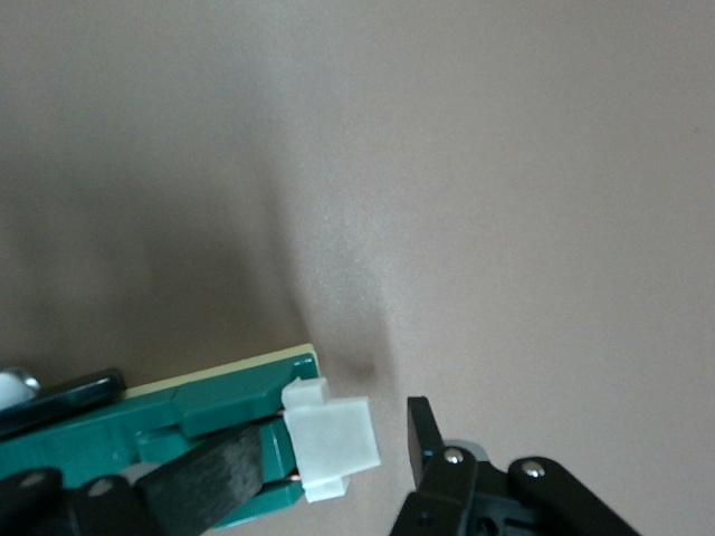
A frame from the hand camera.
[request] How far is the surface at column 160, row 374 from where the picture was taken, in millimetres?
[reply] 177
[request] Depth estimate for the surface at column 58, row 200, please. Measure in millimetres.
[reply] 168
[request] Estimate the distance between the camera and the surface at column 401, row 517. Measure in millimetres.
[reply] 85
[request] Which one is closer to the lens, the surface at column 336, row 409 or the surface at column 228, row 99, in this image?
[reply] surface at column 336, row 409
